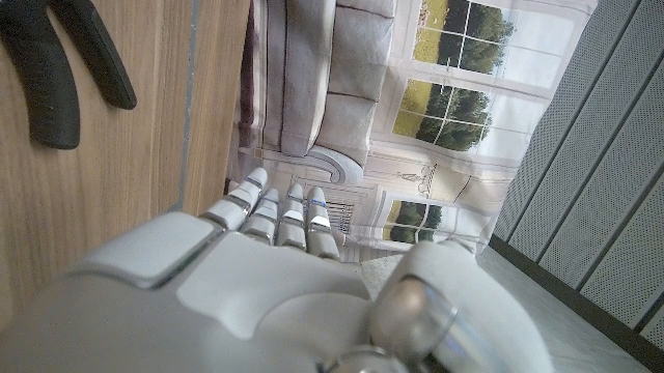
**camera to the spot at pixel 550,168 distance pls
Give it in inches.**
About 51.3 in

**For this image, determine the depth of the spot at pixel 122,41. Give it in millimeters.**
About 234 mm

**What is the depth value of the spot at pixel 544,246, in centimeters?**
About 125.1 cm

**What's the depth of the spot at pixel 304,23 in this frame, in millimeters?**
About 586 mm

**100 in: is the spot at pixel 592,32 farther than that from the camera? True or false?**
False

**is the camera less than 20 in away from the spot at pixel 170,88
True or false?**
True

